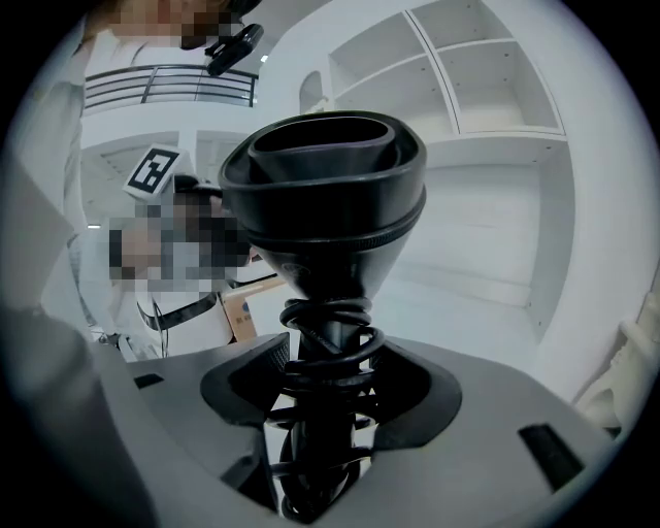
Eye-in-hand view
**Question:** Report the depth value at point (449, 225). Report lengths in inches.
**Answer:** 20.5 inches

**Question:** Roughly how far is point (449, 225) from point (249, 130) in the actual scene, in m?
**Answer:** 2.402 metres

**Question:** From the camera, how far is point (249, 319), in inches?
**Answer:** 35.9 inches

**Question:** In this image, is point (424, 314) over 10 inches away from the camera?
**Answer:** Yes

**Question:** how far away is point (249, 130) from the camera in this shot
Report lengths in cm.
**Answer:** 152.2 centimetres

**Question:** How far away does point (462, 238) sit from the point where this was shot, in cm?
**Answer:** 49.3 centimetres

